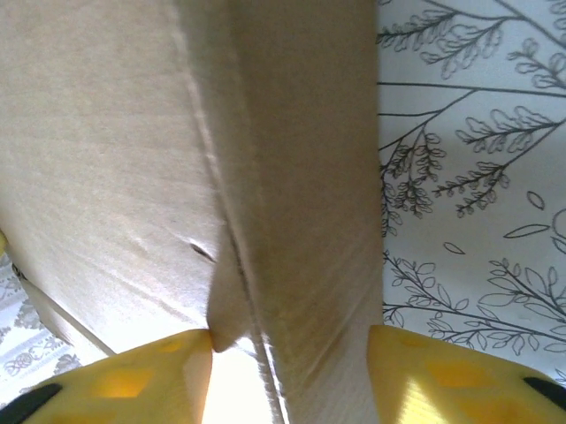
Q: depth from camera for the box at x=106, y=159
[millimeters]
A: 91 millimeters
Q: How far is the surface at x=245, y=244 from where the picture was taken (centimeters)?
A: 6.9 centimeters
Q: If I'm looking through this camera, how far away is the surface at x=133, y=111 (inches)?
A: 2.8 inches
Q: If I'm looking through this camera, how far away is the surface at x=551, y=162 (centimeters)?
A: 7.2 centimeters
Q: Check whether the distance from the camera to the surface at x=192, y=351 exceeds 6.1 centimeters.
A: yes
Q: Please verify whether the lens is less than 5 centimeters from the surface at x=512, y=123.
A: no
